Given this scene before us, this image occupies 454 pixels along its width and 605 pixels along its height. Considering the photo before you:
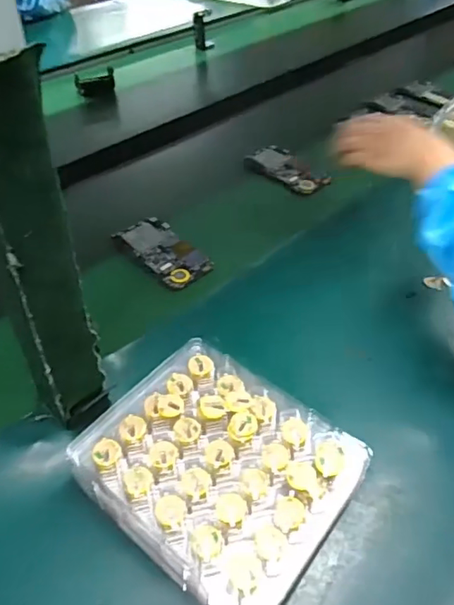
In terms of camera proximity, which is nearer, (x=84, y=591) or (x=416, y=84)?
(x=84, y=591)

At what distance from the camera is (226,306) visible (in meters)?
0.55

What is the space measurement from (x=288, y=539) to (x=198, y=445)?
8.8 cm

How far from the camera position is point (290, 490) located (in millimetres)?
360

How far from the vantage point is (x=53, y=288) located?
339 mm

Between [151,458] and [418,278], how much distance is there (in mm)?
375

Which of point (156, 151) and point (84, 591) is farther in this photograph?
point (156, 151)

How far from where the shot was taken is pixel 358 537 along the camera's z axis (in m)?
0.40

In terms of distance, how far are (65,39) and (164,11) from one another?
236mm

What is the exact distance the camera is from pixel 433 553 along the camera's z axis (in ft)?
1.27

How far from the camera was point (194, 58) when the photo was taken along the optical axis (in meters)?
1.02

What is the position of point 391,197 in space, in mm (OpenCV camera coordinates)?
(211, -135, 664)

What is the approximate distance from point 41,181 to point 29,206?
0.02 m

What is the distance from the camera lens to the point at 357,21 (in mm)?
1289

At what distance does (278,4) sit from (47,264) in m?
1.09

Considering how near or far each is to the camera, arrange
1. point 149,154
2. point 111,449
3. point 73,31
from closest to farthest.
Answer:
point 111,449 → point 149,154 → point 73,31

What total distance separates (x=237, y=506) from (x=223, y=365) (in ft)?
0.41

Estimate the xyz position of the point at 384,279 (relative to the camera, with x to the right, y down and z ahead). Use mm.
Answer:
(179, -26, 591)

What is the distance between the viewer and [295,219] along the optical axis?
27.20 inches

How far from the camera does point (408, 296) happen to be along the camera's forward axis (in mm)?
576

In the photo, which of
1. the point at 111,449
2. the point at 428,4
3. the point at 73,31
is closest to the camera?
the point at 111,449

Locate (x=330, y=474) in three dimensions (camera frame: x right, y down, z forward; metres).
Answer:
(0.073, 0.121, 0.371)

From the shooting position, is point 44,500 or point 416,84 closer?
point 44,500
